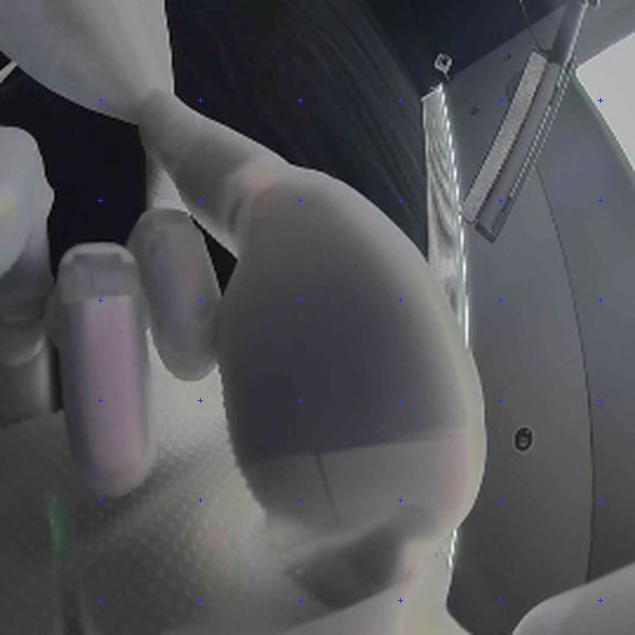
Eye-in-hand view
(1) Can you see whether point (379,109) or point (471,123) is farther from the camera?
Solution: Point (471,123).
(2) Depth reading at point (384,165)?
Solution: Approx. 1.69 meters.
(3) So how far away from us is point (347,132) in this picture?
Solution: Approx. 1.42 meters.
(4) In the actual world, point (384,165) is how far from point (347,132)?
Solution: Approx. 0.36 meters.
